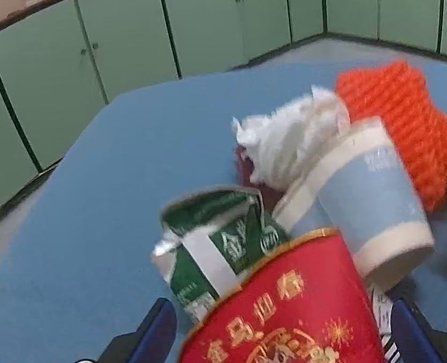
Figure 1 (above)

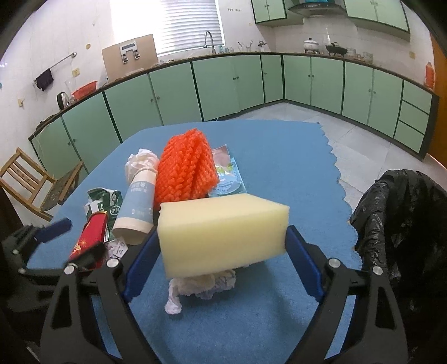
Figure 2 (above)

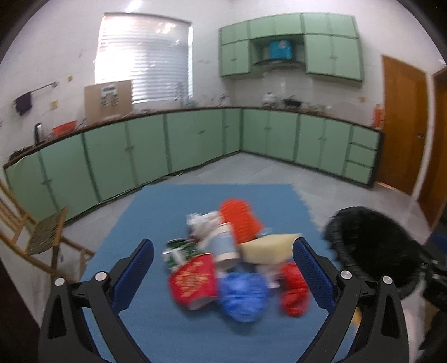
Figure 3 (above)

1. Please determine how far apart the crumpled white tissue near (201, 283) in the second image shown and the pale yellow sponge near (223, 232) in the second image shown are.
About 48 mm.
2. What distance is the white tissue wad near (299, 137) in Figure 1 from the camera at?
About 176 mm.
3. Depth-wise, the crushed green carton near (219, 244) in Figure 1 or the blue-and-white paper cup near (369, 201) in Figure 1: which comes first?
The blue-and-white paper cup.
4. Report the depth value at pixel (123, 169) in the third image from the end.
About 309 mm.
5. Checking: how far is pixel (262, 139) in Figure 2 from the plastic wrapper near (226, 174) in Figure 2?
About 134 mm.
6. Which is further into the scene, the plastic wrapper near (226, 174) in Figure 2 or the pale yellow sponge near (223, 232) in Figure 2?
The plastic wrapper.
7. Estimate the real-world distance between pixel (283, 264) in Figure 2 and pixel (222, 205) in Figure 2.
About 85 mm.
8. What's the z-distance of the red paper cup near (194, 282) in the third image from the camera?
About 229 mm.
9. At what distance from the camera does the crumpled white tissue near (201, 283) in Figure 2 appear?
About 110 mm.
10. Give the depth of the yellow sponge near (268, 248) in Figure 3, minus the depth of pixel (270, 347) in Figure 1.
159 mm.
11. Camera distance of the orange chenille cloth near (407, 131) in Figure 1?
About 170 mm.
